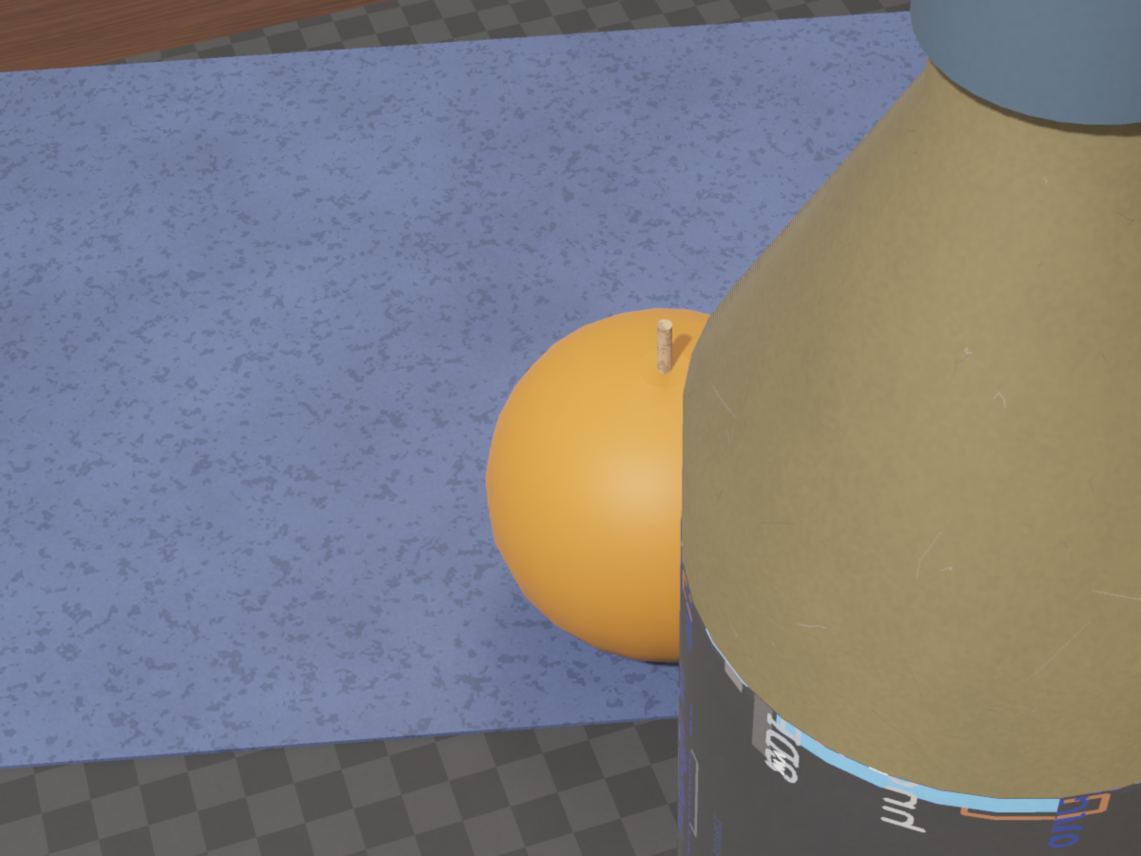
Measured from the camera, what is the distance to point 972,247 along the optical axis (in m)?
0.188

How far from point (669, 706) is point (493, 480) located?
0.172 ft

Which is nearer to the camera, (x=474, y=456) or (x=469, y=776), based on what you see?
(x=469, y=776)

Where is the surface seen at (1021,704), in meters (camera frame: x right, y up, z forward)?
(0.044, -0.027, 0.203)

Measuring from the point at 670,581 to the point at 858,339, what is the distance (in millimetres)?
151

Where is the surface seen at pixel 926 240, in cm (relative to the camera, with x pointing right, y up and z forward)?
(3.2, 1.7, 19.1)

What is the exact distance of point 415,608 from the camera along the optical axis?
392 mm

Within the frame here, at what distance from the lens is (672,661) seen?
36.6cm

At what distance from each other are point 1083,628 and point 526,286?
26.4 cm

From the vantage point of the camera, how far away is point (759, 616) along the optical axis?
0.215m

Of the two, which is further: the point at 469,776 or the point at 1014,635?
the point at 469,776

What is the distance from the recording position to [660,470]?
0.342 meters

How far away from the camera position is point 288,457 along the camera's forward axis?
1.374 ft

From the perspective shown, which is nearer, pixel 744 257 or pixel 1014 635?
pixel 1014 635

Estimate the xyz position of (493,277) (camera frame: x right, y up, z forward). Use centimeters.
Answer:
(-1.7, 3.3, 45.3)

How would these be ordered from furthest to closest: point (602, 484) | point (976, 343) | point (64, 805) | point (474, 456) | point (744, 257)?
1. point (744, 257)
2. point (474, 456)
3. point (64, 805)
4. point (602, 484)
5. point (976, 343)

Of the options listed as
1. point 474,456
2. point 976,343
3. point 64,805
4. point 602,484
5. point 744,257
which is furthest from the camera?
point 744,257

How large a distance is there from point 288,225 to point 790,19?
13.7 centimetres

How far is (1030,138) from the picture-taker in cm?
18.1

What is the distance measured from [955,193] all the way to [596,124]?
0.304 metres

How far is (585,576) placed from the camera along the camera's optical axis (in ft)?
1.142

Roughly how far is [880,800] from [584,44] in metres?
0.318

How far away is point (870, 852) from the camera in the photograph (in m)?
0.228
